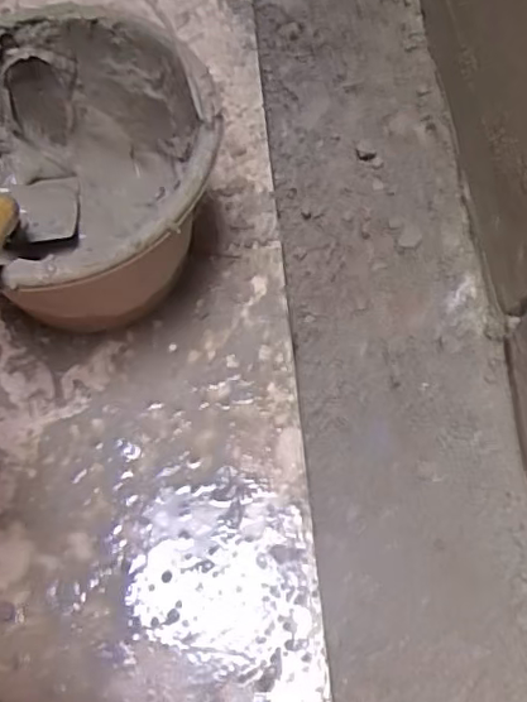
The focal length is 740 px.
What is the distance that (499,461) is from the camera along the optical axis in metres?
0.723

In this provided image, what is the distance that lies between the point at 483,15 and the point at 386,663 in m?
0.617

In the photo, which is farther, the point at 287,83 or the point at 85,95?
the point at 287,83

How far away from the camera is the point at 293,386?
2.263 feet

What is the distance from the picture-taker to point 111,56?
2.122ft

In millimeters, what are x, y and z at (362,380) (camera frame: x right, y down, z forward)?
(100, 29, 765)

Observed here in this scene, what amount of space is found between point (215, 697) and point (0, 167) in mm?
496

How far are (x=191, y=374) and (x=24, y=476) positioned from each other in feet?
0.572

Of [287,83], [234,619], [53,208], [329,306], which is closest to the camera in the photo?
[234,619]

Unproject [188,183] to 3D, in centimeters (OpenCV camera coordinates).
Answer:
(-5.7, -12.7, 55.3)

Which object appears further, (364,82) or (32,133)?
(364,82)

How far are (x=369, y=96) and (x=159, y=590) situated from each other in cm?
63.3

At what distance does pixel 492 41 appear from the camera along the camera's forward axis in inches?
28.69

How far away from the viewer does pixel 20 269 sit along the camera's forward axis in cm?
52.0

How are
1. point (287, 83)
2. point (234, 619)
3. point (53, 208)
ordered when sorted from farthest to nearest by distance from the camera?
point (287, 83), point (53, 208), point (234, 619)

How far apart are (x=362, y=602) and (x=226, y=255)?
13.65 inches

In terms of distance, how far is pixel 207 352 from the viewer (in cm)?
70.4

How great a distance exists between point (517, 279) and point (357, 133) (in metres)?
0.307

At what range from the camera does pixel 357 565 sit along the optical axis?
0.683 m

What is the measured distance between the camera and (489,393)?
2.474ft

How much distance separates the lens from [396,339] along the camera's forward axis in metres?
0.783

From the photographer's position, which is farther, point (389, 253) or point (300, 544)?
point (389, 253)

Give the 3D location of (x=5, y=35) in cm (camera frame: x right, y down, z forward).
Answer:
(-22.6, -27.6, 61.8)
